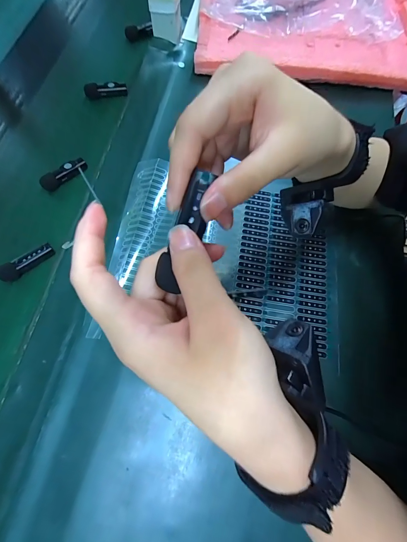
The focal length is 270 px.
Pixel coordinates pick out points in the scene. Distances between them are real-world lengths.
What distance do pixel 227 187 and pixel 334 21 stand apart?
52.9 cm

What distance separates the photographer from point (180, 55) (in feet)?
1.496

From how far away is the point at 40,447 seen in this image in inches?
9.81

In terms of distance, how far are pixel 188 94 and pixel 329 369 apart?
17.22 inches

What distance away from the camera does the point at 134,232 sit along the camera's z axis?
0.320 metres

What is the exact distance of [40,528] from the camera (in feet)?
0.749

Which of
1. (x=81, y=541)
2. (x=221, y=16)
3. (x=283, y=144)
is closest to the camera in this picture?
(x=283, y=144)

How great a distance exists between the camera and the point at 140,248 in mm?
311

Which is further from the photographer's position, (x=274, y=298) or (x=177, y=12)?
(x=177, y=12)

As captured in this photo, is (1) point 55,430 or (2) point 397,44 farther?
(2) point 397,44

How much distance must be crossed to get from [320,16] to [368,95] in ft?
0.513

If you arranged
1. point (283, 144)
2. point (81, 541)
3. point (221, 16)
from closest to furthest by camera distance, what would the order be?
point (283, 144) → point (81, 541) → point (221, 16)

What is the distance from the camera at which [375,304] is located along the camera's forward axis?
0.978 feet

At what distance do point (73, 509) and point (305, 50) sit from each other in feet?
2.233

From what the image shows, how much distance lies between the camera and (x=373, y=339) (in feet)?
0.933

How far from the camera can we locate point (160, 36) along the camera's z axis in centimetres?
45.3

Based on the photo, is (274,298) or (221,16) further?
(221,16)

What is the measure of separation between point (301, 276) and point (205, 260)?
0.767ft

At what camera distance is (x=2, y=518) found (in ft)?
0.754

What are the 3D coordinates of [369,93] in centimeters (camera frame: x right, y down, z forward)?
(26.9, -28.8, 44.1)

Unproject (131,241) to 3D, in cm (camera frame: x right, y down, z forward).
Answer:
(-8.3, -3.4, 31.3)

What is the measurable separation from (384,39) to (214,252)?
0.550 m

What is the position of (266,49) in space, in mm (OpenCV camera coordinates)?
(105, -368, 451)
